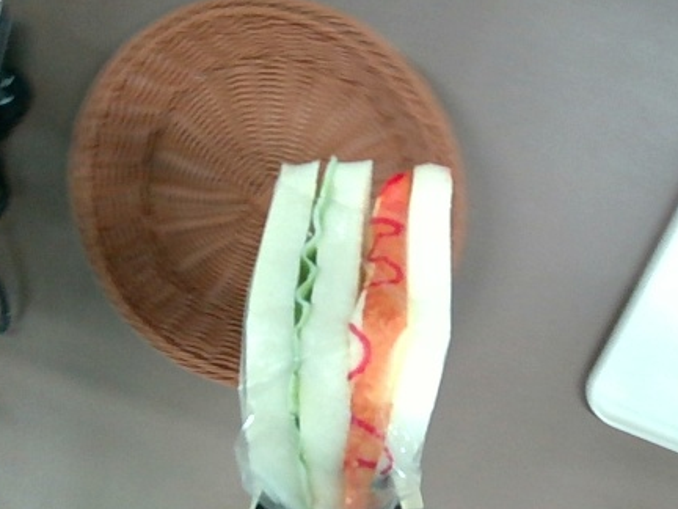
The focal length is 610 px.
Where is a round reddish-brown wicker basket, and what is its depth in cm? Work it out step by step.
Pixel: (240, 85)
Edge pixels: (92, 260), (420, 77)
Span in the image = √((420 - 92)² + (260 - 77)²) = 376 px
True span ≈ 28.4 cm
Depth = focal length · true span / span in the image = 610 · 28.4 / 376 = 46.1 cm
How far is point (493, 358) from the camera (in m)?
0.53
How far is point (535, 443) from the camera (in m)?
0.55
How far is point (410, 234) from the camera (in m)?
0.14
